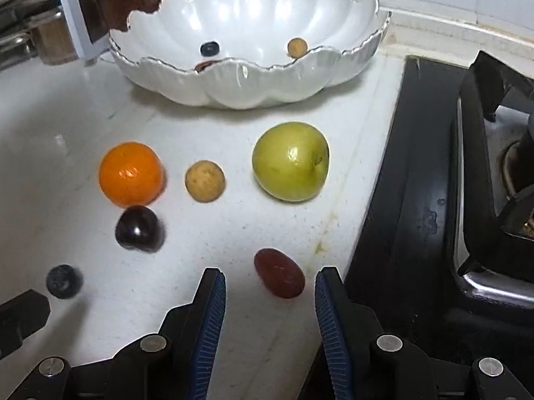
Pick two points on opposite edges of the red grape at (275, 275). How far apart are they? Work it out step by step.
Real size ≈ 2.1 cm
Opposite edges: (264, 287), (292, 259)
Apparent size = √((292 - 264)² + (287 - 259)²) = 40 px
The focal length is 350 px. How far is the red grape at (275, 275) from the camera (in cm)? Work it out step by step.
Depth = focal length × real size / apparent size = 350 × 2.1 / 40 = 18.4 cm
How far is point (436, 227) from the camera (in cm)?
19.5
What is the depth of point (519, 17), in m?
0.320
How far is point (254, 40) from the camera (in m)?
0.411
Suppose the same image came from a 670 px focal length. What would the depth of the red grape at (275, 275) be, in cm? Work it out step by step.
Depth = focal length × real size / apparent size = 670 × 2.1 / 40 = 35.2 cm
